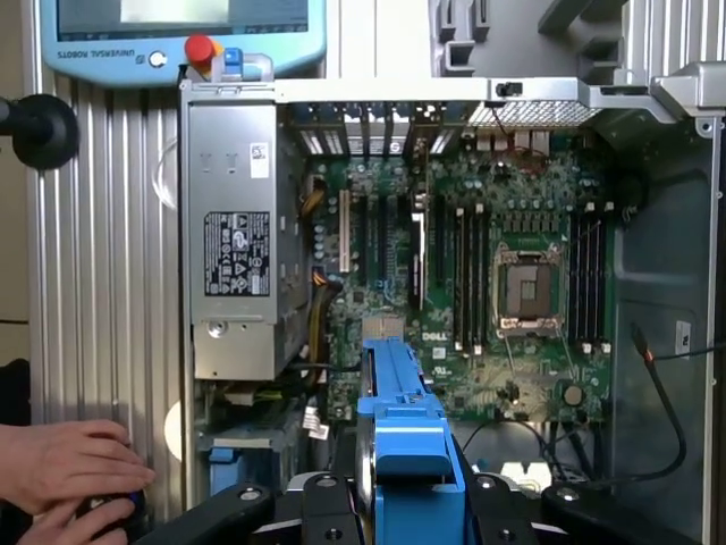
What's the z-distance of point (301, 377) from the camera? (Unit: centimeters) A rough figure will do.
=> 44
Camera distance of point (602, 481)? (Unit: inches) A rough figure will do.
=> 16
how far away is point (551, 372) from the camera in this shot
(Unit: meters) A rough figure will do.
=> 0.49
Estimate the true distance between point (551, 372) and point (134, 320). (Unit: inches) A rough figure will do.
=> 19
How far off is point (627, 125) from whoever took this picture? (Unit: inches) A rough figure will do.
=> 15
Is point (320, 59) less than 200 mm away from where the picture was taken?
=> no
